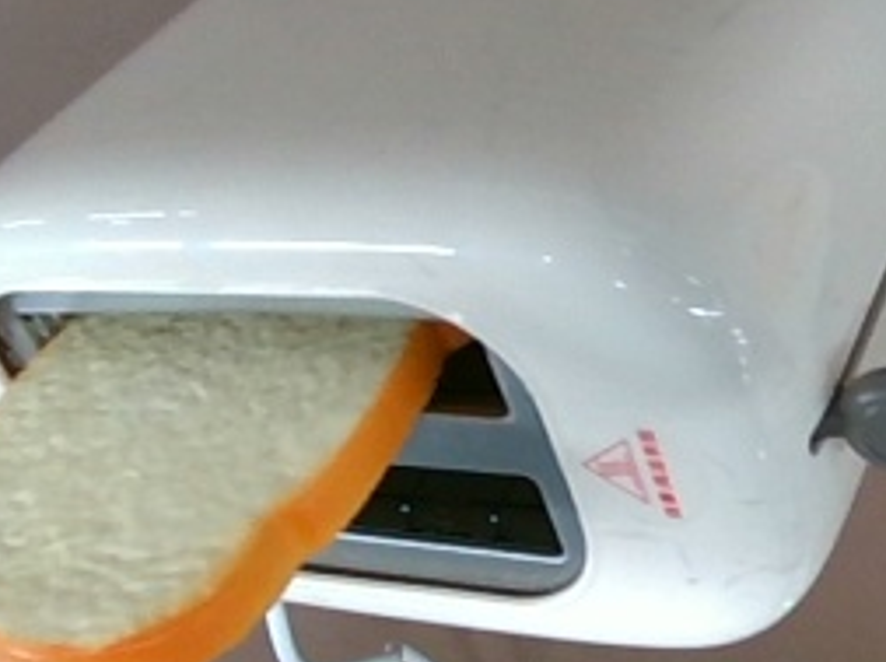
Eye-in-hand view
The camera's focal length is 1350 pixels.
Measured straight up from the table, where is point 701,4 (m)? 0.079
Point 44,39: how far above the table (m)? 0.000
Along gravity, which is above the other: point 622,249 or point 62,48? point 622,249
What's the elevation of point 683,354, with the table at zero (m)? 0.159
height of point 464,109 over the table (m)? 0.126
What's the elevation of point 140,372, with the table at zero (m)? 0.166
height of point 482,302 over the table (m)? 0.162
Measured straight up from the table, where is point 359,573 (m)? 0.158
